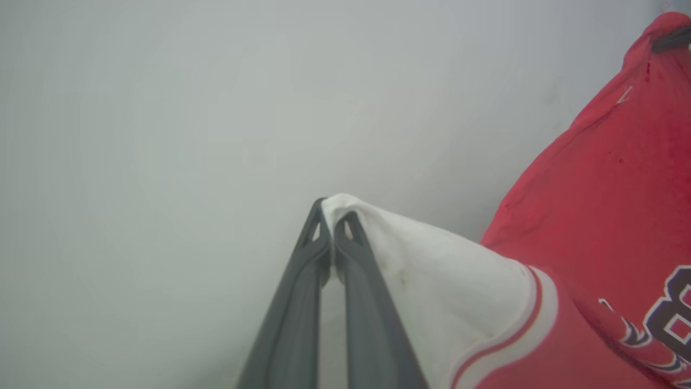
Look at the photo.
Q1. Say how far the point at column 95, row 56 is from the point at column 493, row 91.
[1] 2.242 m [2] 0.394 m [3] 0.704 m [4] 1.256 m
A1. [3] 0.704 m

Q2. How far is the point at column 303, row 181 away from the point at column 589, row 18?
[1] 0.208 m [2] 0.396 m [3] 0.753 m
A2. [3] 0.753 m

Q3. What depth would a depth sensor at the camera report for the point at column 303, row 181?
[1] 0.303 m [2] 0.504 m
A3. [2] 0.504 m

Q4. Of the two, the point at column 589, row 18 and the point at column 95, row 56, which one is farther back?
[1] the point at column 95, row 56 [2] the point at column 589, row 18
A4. [2] the point at column 589, row 18

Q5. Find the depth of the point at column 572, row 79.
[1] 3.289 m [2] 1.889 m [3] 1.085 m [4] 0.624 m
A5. [4] 0.624 m

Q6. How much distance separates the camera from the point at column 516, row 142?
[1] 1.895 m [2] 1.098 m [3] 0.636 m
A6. [3] 0.636 m

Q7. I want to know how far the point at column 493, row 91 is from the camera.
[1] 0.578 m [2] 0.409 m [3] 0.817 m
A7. [1] 0.578 m

